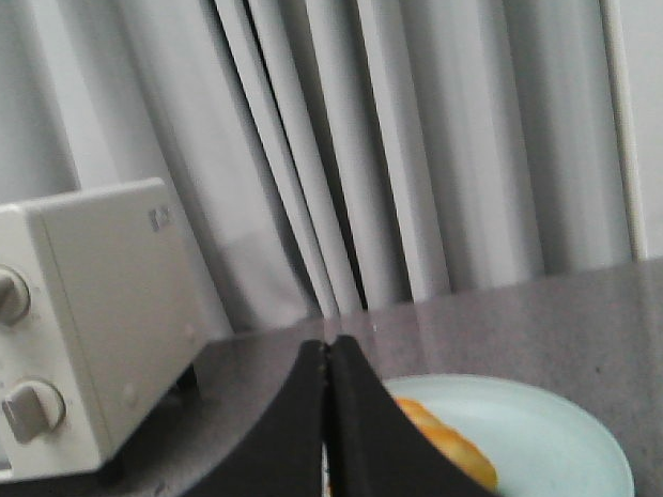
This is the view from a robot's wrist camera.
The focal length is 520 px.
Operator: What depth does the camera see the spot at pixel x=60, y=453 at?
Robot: The spot at pixel x=60, y=453 sits about 13.1 inches away.
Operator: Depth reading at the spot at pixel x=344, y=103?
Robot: Maybe 23.4 inches.
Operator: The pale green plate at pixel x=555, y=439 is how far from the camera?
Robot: It's roughly 11.7 inches from the lens.
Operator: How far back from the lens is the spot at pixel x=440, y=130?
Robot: The camera is 24.3 inches from the spot at pixel x=440, y=130.
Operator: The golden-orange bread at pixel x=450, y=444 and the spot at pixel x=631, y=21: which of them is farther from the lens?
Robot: The spot at pixel x=631, y=21 sits farther back.
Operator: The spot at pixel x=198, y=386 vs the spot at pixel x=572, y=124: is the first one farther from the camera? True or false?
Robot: false
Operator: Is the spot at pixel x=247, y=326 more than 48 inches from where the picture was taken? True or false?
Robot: false
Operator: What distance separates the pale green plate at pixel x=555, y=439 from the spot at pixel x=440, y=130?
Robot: They're about 15.9 inches apart.
